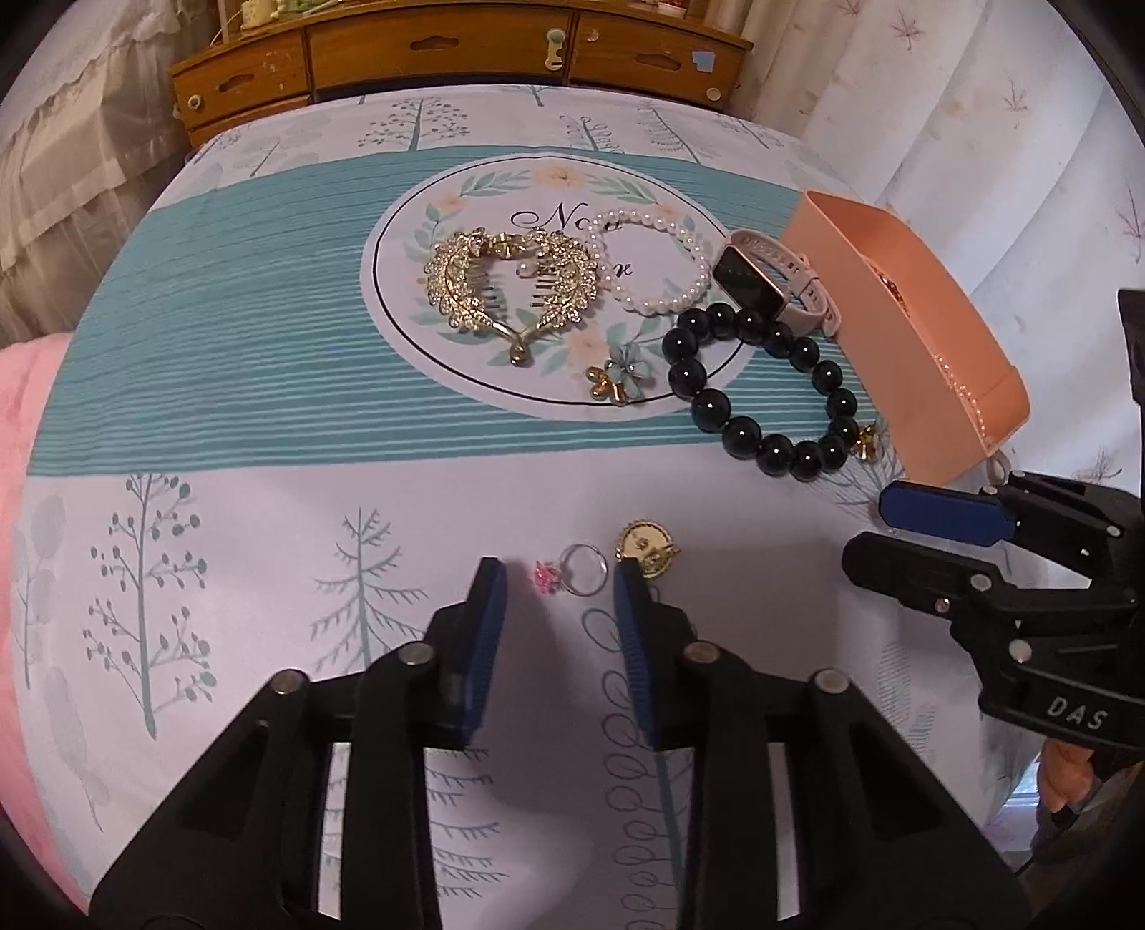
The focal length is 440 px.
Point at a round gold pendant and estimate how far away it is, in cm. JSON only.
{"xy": [644, 547], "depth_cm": 13.6}
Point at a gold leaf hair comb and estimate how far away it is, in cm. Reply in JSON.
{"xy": [458, 285], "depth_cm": 16.7}
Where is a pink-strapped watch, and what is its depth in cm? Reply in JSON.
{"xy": [752, 280], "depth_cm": 18.3}
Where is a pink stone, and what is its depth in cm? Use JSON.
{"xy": [582, 568], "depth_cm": 13.5}
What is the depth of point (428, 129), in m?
0.253
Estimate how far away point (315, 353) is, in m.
0.156
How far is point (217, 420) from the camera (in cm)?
13.7
